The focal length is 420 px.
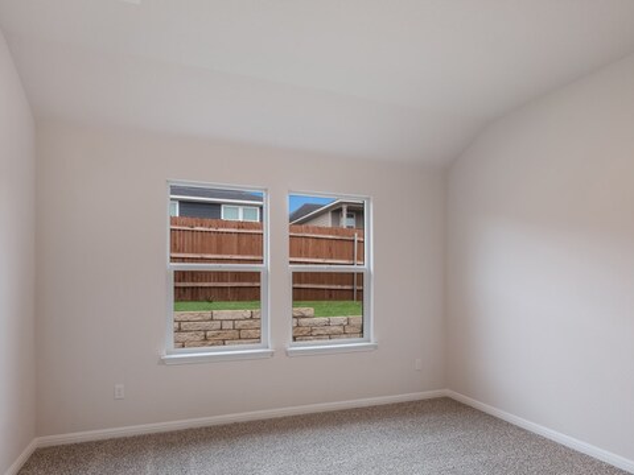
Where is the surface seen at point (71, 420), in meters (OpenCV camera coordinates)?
(-1.79, 1.34, 2.95)

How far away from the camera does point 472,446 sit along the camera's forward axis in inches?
122

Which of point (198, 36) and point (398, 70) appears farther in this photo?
point (398, 70)

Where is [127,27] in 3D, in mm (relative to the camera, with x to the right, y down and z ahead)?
(-1098, -1217, 2346)

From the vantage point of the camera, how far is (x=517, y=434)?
10.9 ft

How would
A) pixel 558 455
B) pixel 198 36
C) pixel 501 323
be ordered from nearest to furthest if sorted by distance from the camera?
pixel 198 36
pixel 558 455
pixel 501 323

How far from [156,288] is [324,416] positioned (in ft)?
5.92

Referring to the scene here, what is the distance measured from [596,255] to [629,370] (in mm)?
767

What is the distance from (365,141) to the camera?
3.84 metres

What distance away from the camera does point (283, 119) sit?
11.1ft

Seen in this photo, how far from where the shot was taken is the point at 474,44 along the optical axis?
270 centimetres

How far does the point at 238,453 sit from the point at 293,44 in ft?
9.05

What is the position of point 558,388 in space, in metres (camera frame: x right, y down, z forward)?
(1.80, 1.13, 3.24)

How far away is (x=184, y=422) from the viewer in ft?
10.7

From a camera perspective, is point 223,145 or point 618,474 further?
point 223,145

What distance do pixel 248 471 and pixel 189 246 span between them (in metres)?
1.77

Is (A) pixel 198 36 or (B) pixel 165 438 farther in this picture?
(B) pixel 165 438

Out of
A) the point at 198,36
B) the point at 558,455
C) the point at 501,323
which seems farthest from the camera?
the point at 501,323

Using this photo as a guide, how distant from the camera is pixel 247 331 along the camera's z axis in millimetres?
3650

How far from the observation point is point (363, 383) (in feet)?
13.0

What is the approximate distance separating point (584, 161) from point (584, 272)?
0.80 metres

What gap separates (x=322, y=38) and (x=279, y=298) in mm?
2122

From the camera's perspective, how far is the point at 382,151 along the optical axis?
13.2 feet
